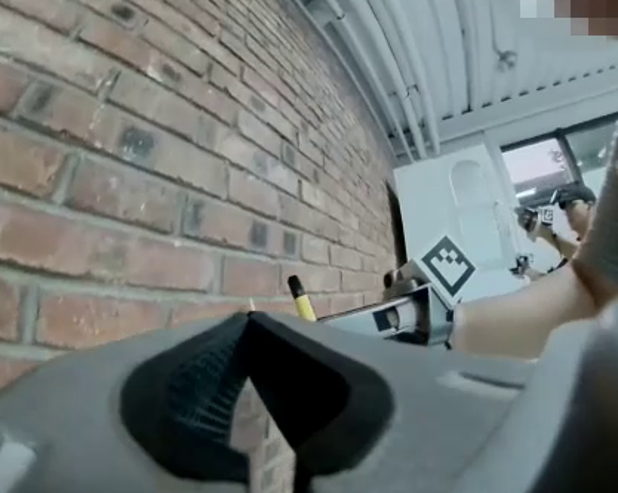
Q1. Estimate the camera's range to the spot at pixel (x=175, y=42). Round it. Don't use digits.
A1. Twenty centimetres.

Q2. Tell me the distance between the spot at pixel (x=369, y=110) and the spot at pixel (x=380, y=212). Round it. Don't use digits.
A2. Ninety-eight centimetres.

Q3. the camera and the spot at pixel (x=377, y=181) more than 50 centimetres apart? Yes or no?
A3. Yes.

Q4. how far away is the spot at pixel (x=298, y=34) from the camera in this shot
Round it. Don't use digits.
A4. Sixty-one centimetres.

